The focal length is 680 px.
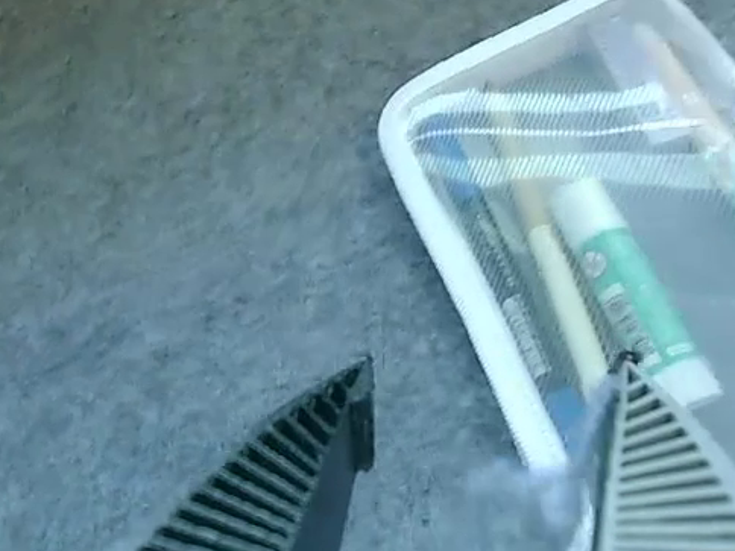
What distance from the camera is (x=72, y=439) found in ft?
0.88

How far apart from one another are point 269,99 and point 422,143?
0.08m

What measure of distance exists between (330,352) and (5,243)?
171mm

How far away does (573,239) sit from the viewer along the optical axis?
0.760ft

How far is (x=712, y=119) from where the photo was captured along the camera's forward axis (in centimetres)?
24.0

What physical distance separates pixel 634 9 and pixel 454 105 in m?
0.08

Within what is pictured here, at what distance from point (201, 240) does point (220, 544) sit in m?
0.21

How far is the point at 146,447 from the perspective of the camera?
25.8cm

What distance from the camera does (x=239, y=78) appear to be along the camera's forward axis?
0.32 metres

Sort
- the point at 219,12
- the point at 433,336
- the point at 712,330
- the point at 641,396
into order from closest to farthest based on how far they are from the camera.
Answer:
the point at 641,396 → the point at 712,330 → the point at 433,336 → the point at 219,12

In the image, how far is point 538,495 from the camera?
21.1cm

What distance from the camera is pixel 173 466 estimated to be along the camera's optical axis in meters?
0.25

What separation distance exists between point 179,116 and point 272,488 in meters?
0.25

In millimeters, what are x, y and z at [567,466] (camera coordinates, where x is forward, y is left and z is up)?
(209, -61, -59)

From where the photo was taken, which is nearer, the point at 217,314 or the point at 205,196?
the point at 217,314

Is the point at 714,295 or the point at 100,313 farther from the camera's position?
the point at 100,313

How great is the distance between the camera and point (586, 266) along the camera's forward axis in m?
0.23

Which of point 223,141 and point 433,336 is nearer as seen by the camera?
point 433,336

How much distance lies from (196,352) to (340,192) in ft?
0.28

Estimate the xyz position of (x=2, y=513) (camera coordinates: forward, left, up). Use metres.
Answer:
(0.266, 0.138, -0.090)

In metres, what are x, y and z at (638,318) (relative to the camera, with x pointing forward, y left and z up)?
(0.211, -0.085, -0.013)

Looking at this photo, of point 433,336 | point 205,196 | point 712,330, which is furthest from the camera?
point 205,196

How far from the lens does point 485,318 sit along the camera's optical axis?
8.92 inches
